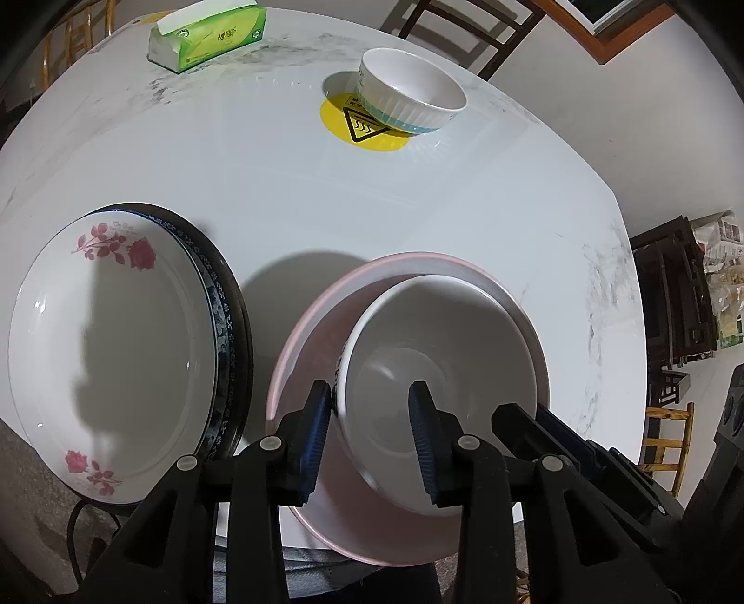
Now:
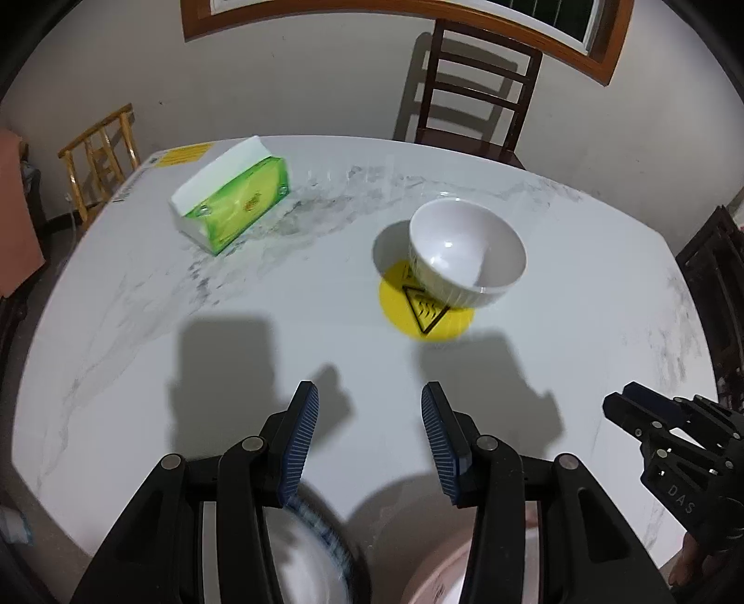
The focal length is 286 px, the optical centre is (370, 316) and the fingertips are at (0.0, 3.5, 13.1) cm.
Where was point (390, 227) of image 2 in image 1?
[345, 72]
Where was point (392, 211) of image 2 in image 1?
[350, 64]
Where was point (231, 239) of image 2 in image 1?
[197, 62]
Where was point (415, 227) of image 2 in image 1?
[368, 57]
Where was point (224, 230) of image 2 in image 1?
[195, 49]
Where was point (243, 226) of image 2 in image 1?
[211, 53]
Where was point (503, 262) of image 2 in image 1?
[447, 102]
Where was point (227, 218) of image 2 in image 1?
[201, 39]
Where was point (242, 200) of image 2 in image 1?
[219, 30]
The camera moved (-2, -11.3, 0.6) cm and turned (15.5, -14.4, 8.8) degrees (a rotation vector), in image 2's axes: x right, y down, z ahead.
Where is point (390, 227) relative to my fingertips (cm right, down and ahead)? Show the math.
Match in image 1: (345, 72)
Lens distortion: too large to triangulate
Estimated depth ≈ 32.4 cm
Right of the camera ≈ 2.4 cm
Down from the camera ≈ -10.4 cm
From the fingertips = (right, down, depth) - fingertips = (2.4, -10.4, 32.4) - (0.0, 3.5, 13.1) = (2.4, -13.9, 19.3) cm
Between the fingers? no
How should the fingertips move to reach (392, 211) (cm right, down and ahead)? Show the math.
Match in image 1: (350, 64)
Lens distortion: too large to triangulate
Estimated depth ≈ 33.9 cm
Right of the camera ≈ 2.8 cm
Down from the camera ≈ -13.1 cm
From the fingertips = (right, down, depth) - fingertips = (2.8, -13.1, 33.9) - (0.0, 3.5, 13.1) = (2.8, -16.6, 20.8) cm
Between the fingers? no
